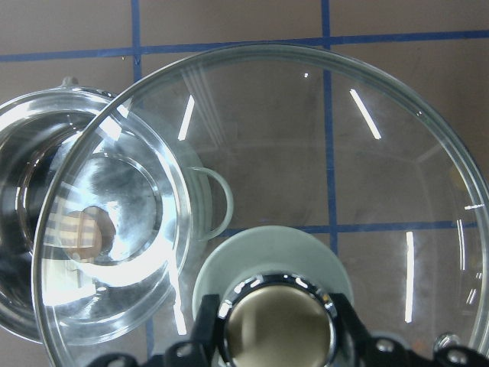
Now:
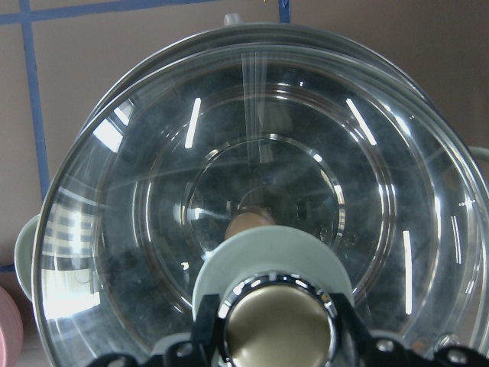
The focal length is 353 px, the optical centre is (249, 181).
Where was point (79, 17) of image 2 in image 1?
out of view
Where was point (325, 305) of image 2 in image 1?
moved
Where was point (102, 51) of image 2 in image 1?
[9, 89]
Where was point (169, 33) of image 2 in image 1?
[56, 78]
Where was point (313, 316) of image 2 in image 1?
moved
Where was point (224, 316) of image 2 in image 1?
moved
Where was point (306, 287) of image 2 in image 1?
moved
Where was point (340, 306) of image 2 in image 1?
on the gripper
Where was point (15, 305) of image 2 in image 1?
out of view
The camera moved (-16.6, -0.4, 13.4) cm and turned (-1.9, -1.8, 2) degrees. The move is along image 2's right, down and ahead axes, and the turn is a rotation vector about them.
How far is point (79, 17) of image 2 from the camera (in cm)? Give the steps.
Same point in image 1: out of view, so can't triangulate
Estimated depth ≈ 32.8 cm
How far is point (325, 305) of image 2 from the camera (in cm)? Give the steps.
Same point in image 1: it moved, so can't triangulate
Estimated depth ≈ 13.2 cm
